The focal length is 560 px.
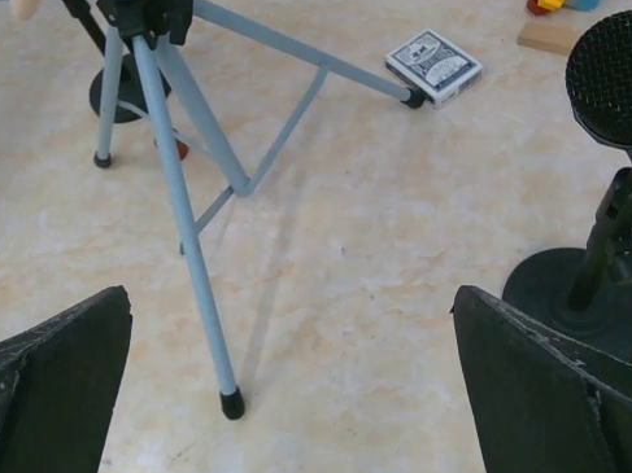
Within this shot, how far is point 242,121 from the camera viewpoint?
2.139ft

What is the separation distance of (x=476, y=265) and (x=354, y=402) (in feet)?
0.53

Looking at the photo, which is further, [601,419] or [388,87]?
[388,87]

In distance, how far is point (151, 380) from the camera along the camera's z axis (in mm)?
516

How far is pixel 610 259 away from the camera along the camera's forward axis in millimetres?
339

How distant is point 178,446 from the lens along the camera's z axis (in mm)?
481

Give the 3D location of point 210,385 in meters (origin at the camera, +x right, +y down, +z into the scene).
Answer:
(-0.094, 0.133, 0.503)

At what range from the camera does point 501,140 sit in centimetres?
56.4

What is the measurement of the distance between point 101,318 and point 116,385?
0.070ft

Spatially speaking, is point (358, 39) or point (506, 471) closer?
point (506, 471)

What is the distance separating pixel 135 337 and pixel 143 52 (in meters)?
0.29

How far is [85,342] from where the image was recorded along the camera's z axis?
116 mm

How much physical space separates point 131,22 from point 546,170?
0.39 metres

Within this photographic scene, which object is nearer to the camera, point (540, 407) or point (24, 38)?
point (540, 407)

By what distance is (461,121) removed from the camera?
1.925ft

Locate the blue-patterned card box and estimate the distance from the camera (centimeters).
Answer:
(432,65), 60.7 centimeters

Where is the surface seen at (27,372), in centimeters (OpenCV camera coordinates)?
(-4.7, 2.2, 9.1)

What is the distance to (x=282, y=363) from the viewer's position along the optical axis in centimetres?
49.9
